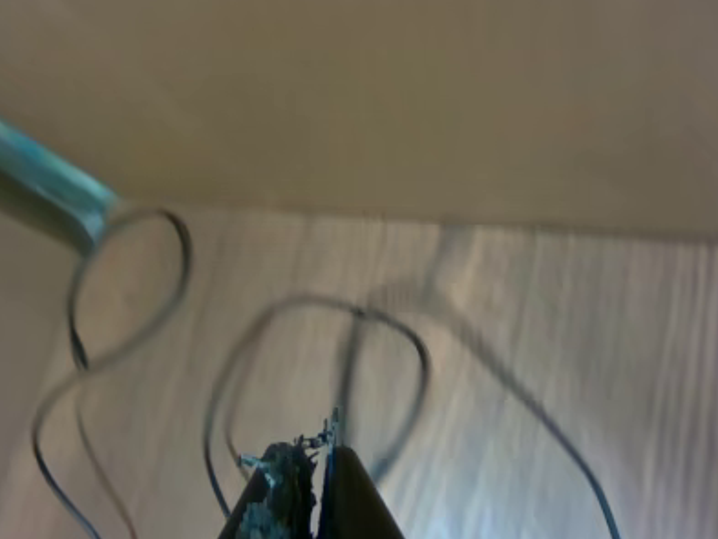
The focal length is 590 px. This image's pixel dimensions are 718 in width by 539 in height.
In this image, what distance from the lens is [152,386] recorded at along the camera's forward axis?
529mm

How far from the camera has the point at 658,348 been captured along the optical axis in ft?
1.292

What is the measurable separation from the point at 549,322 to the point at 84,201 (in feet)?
1.581

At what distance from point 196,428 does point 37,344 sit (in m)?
0.212

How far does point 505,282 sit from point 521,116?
0.149 metres

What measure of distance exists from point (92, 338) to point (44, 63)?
28.2cm

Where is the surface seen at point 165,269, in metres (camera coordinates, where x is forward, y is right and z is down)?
(0.571, -0.190, 0.000)

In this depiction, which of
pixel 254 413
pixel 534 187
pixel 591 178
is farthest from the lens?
pixel 254 413

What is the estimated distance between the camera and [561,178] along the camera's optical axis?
382mm

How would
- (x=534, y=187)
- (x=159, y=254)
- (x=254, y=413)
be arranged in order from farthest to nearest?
(x=159, y=254) → (x=254, y=413) → (x=534, y=187)

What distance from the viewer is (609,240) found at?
16.88 inches

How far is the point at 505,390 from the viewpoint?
16.51 inches

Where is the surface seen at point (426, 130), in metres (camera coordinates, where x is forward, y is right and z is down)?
(0.367, 0.041, -0.086)

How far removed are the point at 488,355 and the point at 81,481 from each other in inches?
14.87

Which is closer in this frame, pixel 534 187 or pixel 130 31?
pixel 130 31

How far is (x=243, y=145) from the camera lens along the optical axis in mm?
441

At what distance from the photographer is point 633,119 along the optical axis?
0.314 meters

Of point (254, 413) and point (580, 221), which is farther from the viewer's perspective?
point (254, 413)

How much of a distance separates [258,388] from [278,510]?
1.419 feet

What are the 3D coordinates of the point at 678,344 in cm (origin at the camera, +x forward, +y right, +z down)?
(39.1, 20.4, 4.8)

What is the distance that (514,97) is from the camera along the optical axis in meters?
0.317

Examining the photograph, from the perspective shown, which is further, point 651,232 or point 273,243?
point 273,243

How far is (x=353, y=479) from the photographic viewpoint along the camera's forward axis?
3.13 inches
